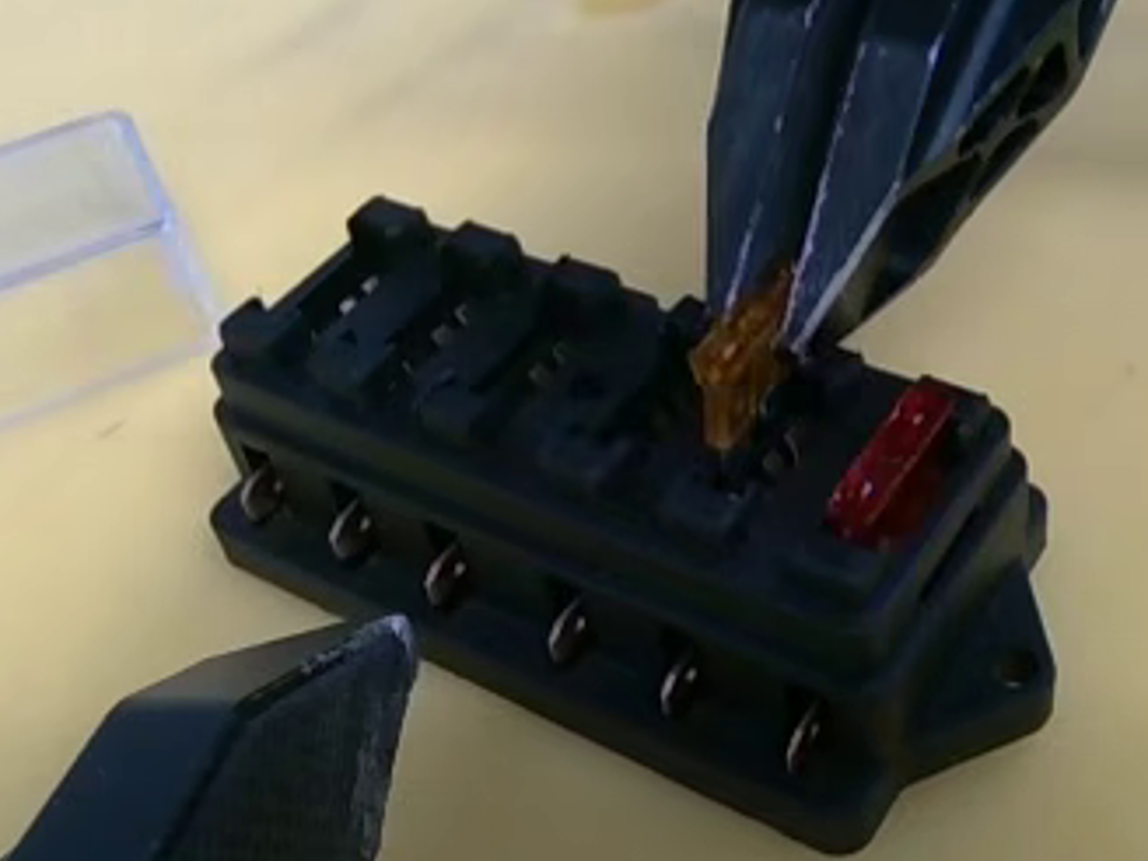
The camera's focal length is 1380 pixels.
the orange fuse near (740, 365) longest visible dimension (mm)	17
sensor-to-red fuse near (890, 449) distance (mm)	134
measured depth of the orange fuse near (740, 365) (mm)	130
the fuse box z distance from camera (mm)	140
